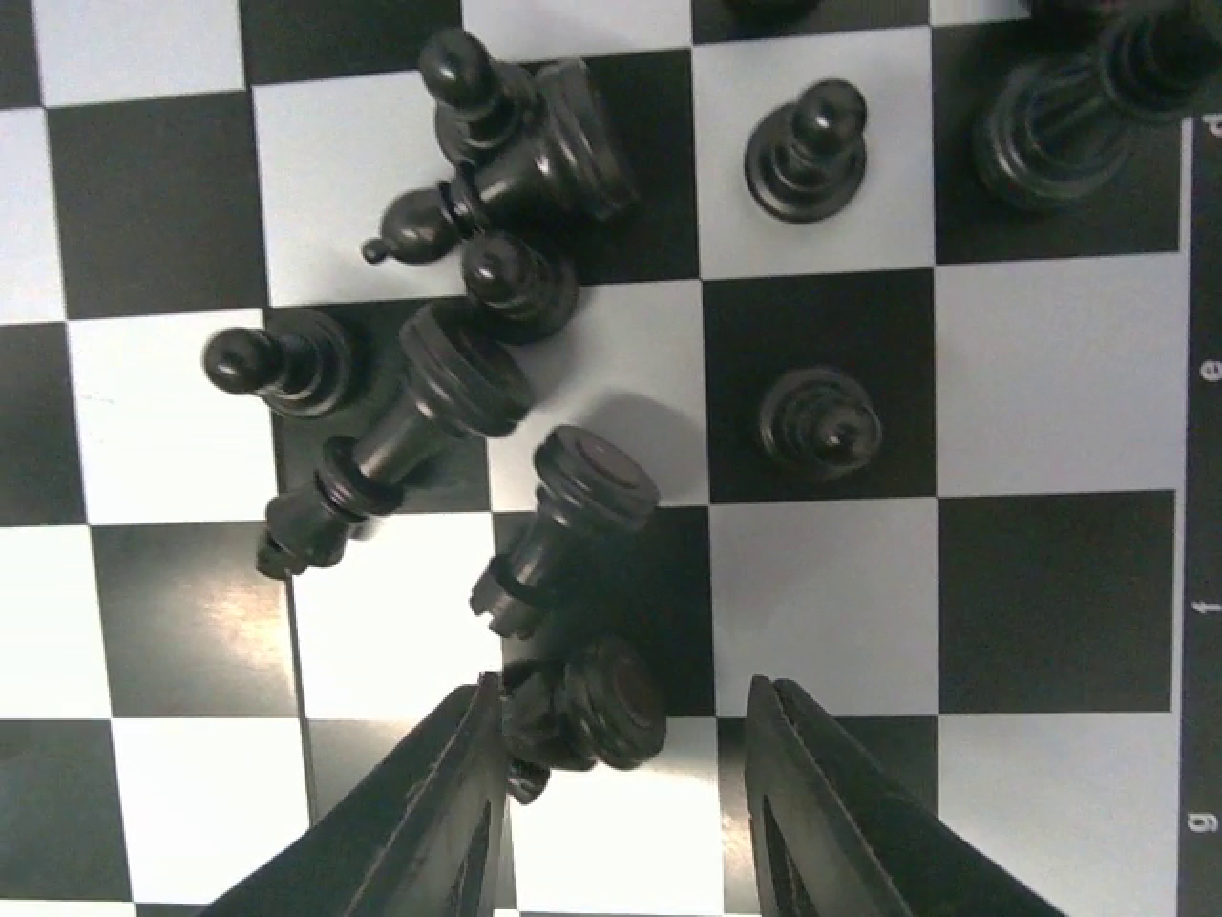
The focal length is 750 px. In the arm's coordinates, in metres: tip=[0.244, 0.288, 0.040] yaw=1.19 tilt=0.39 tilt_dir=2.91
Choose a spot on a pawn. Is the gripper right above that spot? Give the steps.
Pawn: pixel (808, 148)
Where the gripper would land: (625, 718)
Gap right in the picture ≈ 0.022 m
Gap up in the picture ≈ 0.069 m
Picture right, in the arm's axes = (cos(yaw), sin(yaw)) = (cos(1.19), sin(1.19)) = (0.372, 0.928)
Picture up, in the arm's axes = (-sin(yaw), cos(yaw)) = (-0.928, 0.372)
Move = gap right × picture right + gap up × picture up = 0.022 × (0.372, 0.928) + 0.069 × (-0.928, 0.372) = (-0.056, 0.046) m
New position = tip + move = (0.244, 0.288) + (-0.056, 0.046) = (0.188, 0.334) m
Length of the move = √((-0.056)² + 0.046²) = 0.072 m
Lined up (within 0.02 m)? 0.072 ≥ 0.02, so no
